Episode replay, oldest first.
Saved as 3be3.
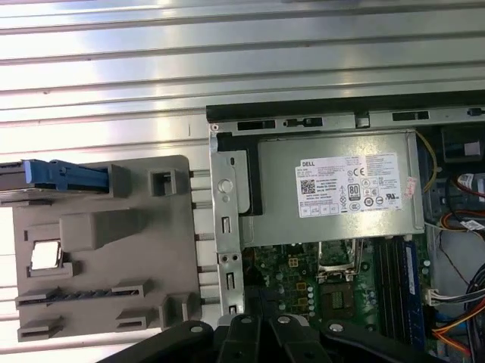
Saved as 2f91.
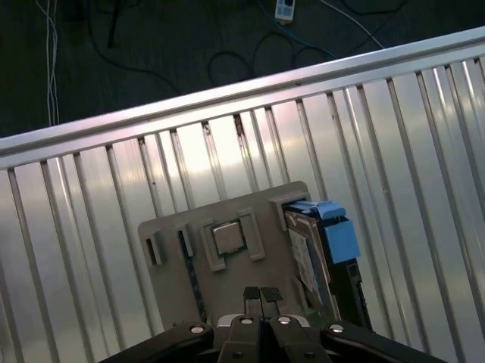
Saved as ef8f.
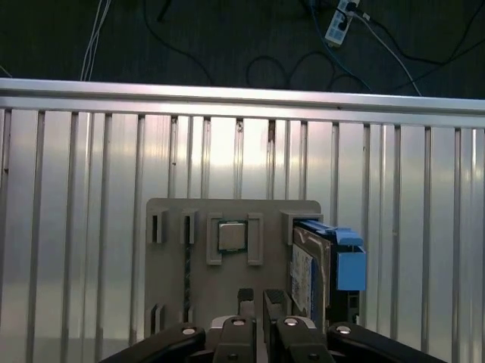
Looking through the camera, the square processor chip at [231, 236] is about 14 inches away.
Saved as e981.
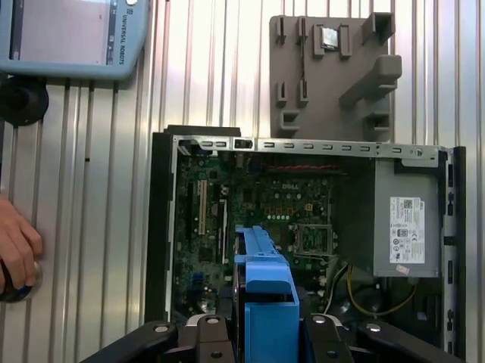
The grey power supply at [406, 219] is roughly 6 inches across.
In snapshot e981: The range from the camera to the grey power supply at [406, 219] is 14 inches.
